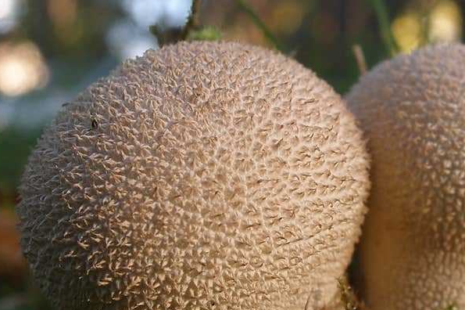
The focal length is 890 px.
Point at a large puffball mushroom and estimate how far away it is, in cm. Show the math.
Location: (194, 204)
Endpoints: (46, 296), (348, 113)
Size in the image = √((348 − 46)² + (296 − 113)²) = 353 px
Physical size ≈ 4.0 cm
Distance from the camera = focal length × physical size ÷ size in the image = 890 × 4.0 ÷ 353 = 10.1 cm
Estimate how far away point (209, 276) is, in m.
0.099
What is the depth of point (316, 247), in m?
0.106
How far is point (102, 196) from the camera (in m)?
0.098
